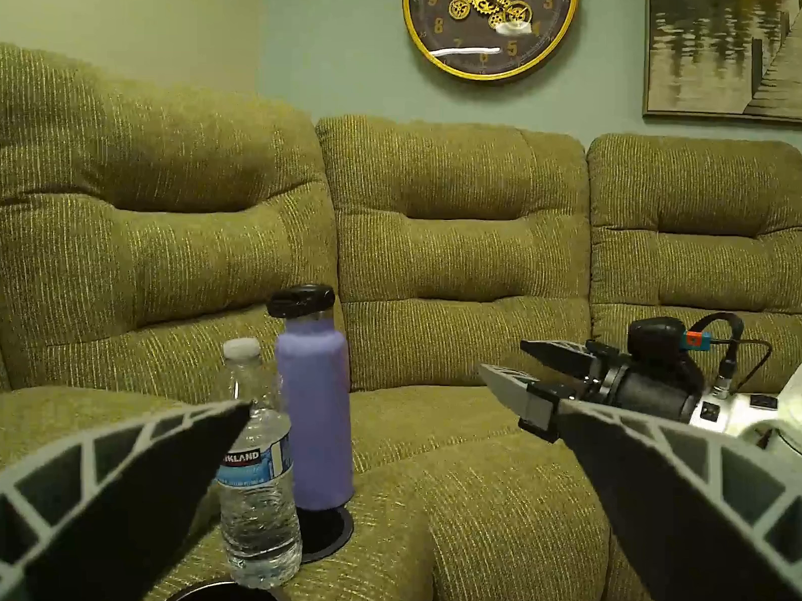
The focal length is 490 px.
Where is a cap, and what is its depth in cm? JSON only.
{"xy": [297, 300], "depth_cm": 46.9}
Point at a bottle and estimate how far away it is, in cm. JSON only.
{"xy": [257, 508], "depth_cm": 36.4}
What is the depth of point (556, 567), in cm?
61.0
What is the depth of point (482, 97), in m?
1.718
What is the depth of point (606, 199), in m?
1.287
